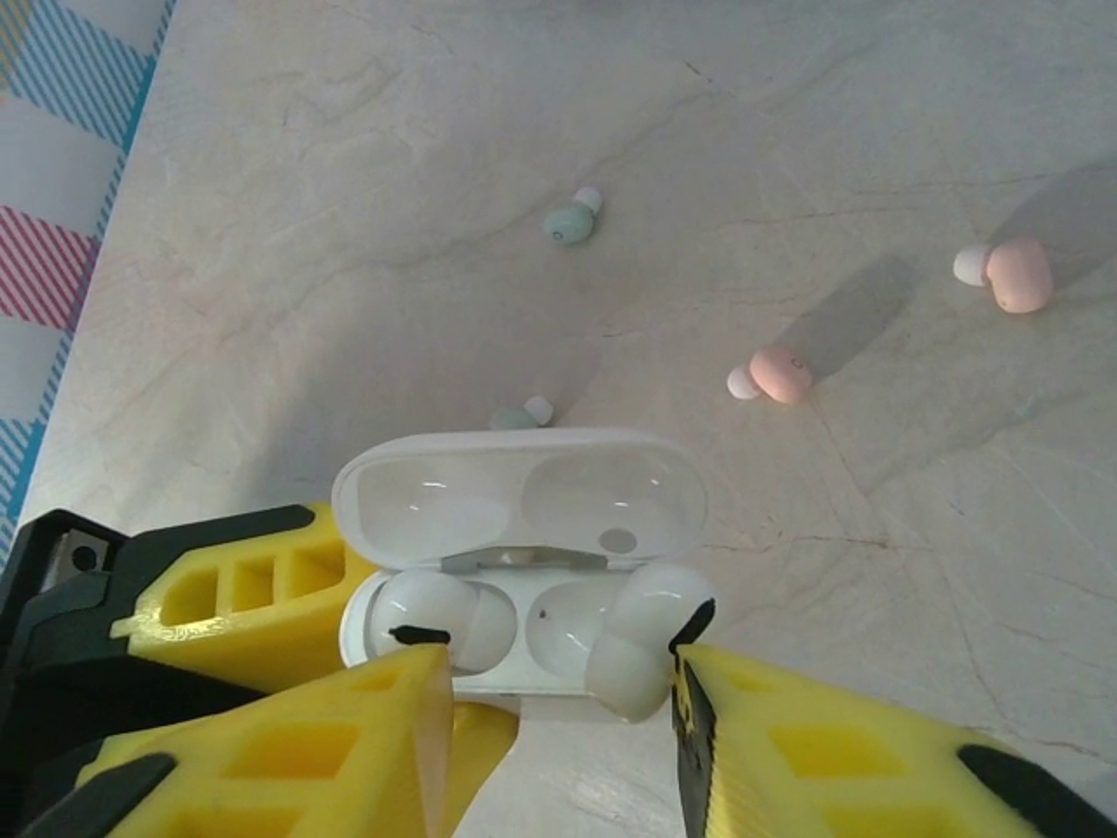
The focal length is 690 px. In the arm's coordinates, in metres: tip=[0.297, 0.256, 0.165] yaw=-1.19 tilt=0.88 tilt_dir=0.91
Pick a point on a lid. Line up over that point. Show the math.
Lid: pixel (520, 494)
Spot straight below the gripper: (585, 676)
Gap right in the picture ≈ -0.009 m
Gap up in the picture ≈ 0.027 m
Picture right, in the arm's axes = (cos(yaw), sin(yaw)) = (cos(-1.19), sin(-1.19)) = (0.372, -0.928)
Picture up, in the arm's axes = (-sin(yaw), cos(yaw)) = (0.928, 0.372)
Move = gap right * picture right + gap up * picture up = -0.009 * (0.372, -0.928) + 0.027 * (0.928, 0.372) = (0.022, 0.018) m
New position = tip + move = (0.297, 0.256) + (0.022, 0.018) = (0.319, 0.274) m
Distance to move = sqrt(0.022^2 + 0.018^2) = 0.028 m
Lined up before the move (within 0.02 m)? 0.028 >= 0.02, so no
